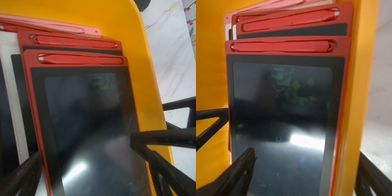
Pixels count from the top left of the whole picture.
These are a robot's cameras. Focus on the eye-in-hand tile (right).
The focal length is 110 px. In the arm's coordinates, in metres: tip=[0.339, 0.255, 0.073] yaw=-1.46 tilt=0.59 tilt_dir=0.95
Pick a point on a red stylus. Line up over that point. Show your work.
Red stylus: at (282, 46)
Where the gripper would land: (306, 149)
Gap right in the picture ≈ -0.025 m
Gap up in the picture ≈ 0.091 m
Picture right, in the arm's axes = (cos(yaw), sin(yaw)) = (cos(-1.46), sin(-1.46)) = (0.111, -0.994)
Picture up, in the arm's axes = (-sin(yaw), cos(yaw)) = (0.994, 0.111)
Move = gap right × picture right + gap up × picture up = -0.025 × (0.111, -0.994) + 0.091 × (0.994, 0.111) = (0.088, 0.035) m
Target = tip + move = (0.339, 0.255) + (0.088, 0.035) = (0.427, 0.290) m
Distance to move = √(0.088² + 0.035²) = 0.095 m
Lined up before the move (within 0.02 m)? 0.095 ≥ 0.02, so no
